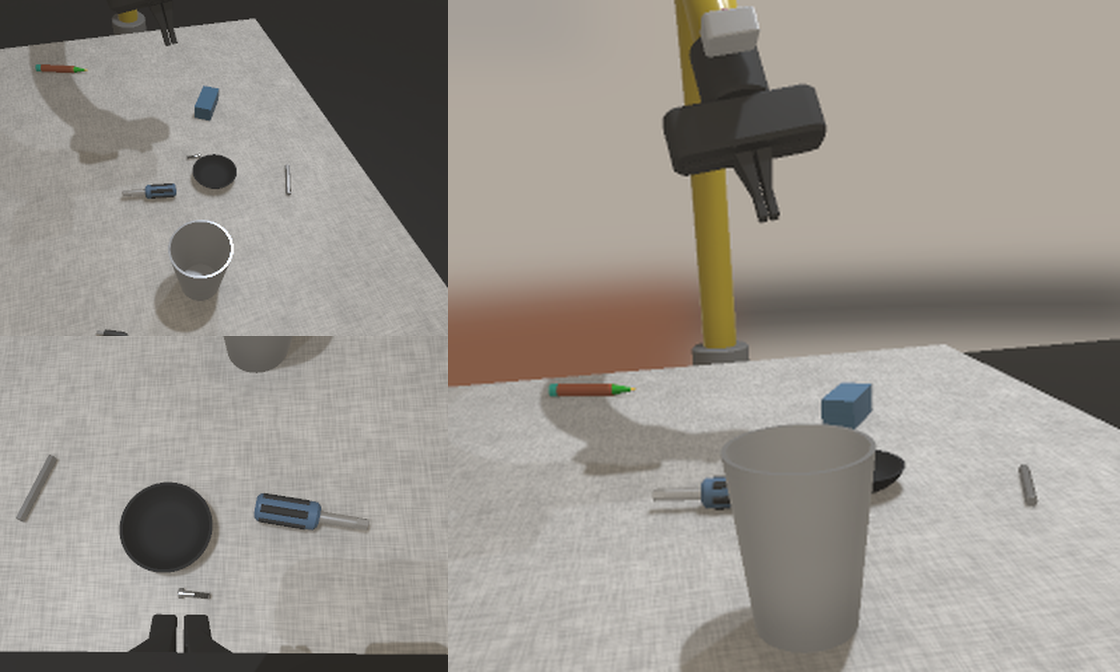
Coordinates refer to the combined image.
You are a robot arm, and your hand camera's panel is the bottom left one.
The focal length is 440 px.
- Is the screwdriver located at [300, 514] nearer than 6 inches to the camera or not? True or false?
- false
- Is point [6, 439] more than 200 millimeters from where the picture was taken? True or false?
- true
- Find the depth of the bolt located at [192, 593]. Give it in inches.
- The range from the camera to the bolt located at [192, 593] is 14.6 inches.
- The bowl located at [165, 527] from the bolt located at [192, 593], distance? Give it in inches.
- The vector from the bowl located at [165, 527] to the bolt located at [192, 593] has a length of 2.7 inches.
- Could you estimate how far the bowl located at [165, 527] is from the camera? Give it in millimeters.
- Looking through the camera, the bowl located at [165, 527] is about 398 millimeters away.
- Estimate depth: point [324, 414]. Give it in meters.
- Point [324, 414] lies at roughly 0.433 meters from the camera.
